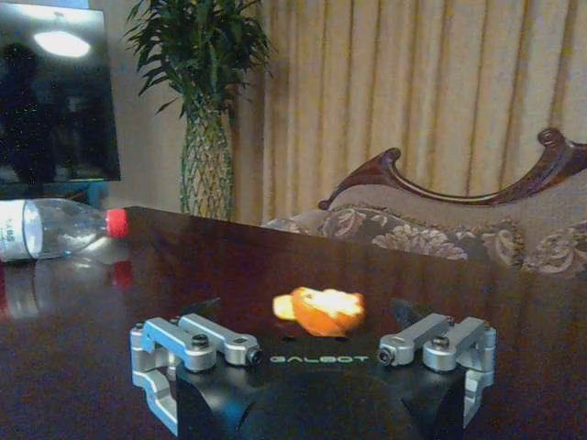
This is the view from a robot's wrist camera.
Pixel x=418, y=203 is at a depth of 146.6cm.
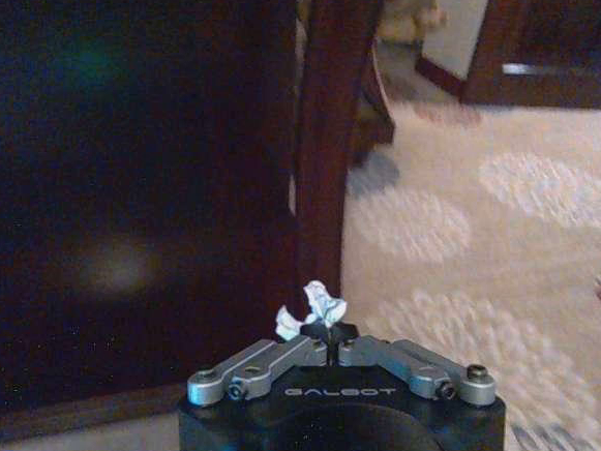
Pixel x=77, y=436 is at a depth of 63.7cm.
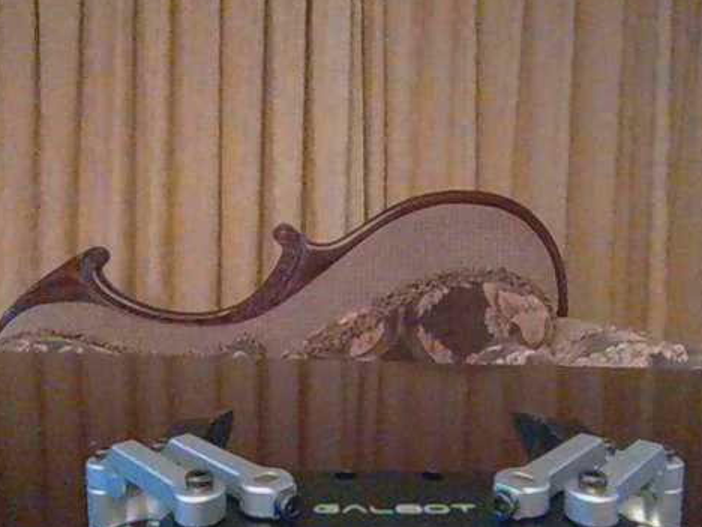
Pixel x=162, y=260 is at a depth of 219.3cm.
